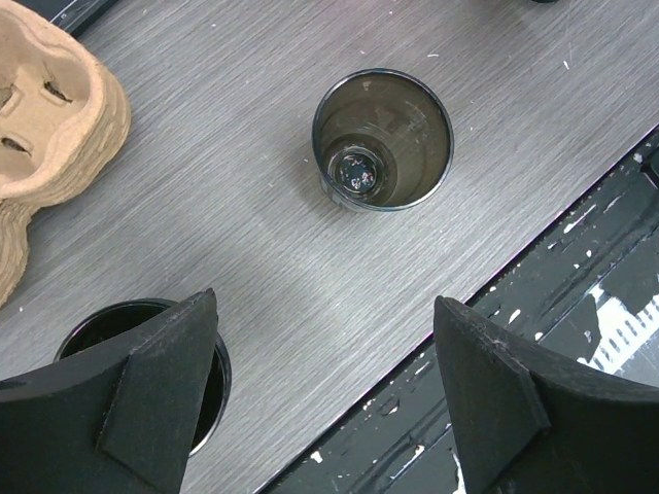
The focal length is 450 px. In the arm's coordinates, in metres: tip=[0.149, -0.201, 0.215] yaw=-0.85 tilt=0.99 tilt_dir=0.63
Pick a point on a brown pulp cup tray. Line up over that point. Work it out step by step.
Brown pulp cup tray: pixel (14, 113)
Spot straight below the gripper: (291, 302)
Gap right in the picture ≈ -0.186 m
Gap up in the picture ≈ 0.123 m
Picture right, in the arm's axes = (cos(yaw), sin(yaw)) = (cos(-0.85), sin(-0.85)) = (0.660, -0.751)
Picture up, in the arm's axes = (-sin(yaw), cos(yaw)) = (0.751, 0.660)
Move = gap right × picture right + gap up × picture up = -0.186 × (0.660, -0.751) + 0.123 × (0.751, 0.660) = (-0.030, 0.221) m
Goal = tip + move = (0.149, -0.201) + (-0.030, 0.221) = (0.119, 0.020) m
Length of the move = √((-0.030)² + 0.221²) = 0.223 m
Already lined up (within 0.02 m)? 0.223 ≥ 0.02, so no
